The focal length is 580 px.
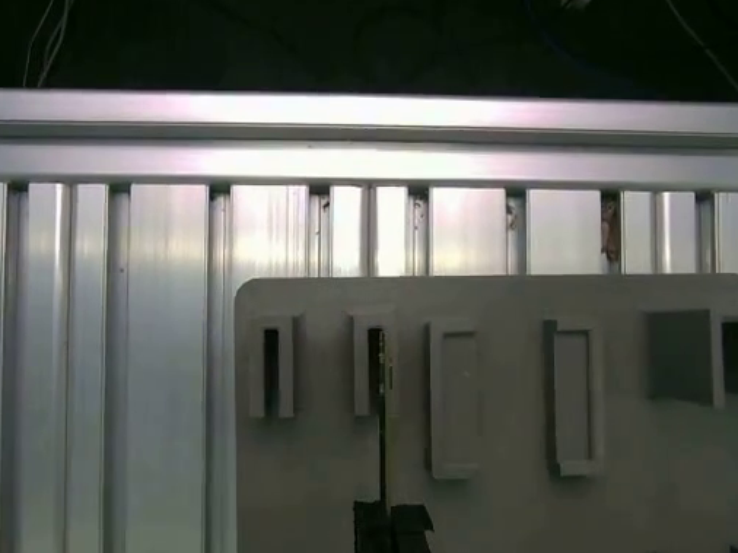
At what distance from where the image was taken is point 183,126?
23.1cm

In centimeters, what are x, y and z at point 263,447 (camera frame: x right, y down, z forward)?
(-4.0, 6.5, 21.7)

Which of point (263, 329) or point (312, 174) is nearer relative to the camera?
point (263, 329)

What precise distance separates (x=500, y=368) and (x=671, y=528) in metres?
0.09

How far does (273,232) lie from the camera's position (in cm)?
23.2

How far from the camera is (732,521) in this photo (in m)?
0.23

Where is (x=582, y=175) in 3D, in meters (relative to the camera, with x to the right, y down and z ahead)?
(0.088, -0.041, 0.242)

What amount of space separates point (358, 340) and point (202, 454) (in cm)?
7.9

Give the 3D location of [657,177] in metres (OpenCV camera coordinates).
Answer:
(0.119, -0.041, 0.244)

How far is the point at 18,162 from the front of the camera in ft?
0.74

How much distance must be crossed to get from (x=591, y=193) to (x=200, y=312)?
0.17 m

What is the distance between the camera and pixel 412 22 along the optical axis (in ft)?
3.65

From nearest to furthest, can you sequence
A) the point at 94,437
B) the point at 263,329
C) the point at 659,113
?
1. the point at 263,329
2. the point at 94,437
3. the point at 659,113

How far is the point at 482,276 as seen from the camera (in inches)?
8.96

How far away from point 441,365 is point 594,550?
0.313 ft

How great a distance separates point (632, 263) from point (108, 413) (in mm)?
219

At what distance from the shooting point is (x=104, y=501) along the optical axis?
218mm

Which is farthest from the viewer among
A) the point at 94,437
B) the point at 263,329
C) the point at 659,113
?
the point at 659,113

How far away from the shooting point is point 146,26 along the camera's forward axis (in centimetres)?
108.2

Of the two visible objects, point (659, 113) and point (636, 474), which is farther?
point (659, 113)

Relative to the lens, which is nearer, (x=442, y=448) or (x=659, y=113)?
(x=442, y=448)

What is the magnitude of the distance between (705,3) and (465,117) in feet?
3.93

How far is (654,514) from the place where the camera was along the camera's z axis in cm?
22.3
